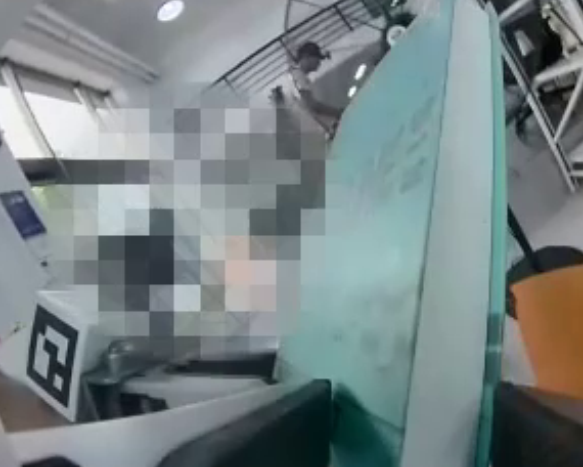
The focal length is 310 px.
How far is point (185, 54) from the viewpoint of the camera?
7.180 m

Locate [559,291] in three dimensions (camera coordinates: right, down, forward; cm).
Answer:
(59.2, 13.9, 51.5)

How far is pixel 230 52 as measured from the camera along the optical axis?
7.110 m

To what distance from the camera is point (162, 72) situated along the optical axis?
7349 mm

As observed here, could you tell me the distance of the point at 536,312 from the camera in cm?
52.2

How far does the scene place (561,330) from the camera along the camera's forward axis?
17.09 inches

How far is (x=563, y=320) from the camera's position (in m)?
0.448

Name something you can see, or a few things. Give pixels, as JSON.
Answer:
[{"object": "book", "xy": [412, 224]}]

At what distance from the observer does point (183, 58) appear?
7216 millimetres

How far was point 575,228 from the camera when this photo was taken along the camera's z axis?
1055 mm
